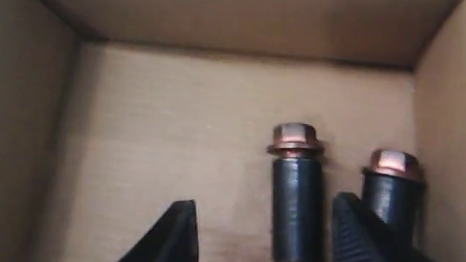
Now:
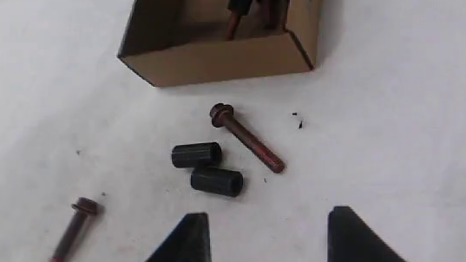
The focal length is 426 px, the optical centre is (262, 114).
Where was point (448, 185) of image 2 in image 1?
out of view
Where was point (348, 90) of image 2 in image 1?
out of view
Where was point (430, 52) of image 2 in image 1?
out of view
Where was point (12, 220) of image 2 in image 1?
out of view
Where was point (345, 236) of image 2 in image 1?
on the gripper
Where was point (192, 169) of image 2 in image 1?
out of view
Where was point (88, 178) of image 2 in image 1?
out of view
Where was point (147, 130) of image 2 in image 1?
out of view
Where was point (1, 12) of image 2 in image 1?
out of view
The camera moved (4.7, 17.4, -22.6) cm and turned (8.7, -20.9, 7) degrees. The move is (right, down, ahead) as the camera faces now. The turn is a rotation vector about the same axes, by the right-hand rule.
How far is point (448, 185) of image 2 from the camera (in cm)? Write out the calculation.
In image 1: out of view, so can't triangulate
Depth ≈ 23.1 cm
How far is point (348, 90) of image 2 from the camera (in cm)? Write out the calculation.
In image 1: out of view, so can't triangulate
Depth ≈ 27.6 cm
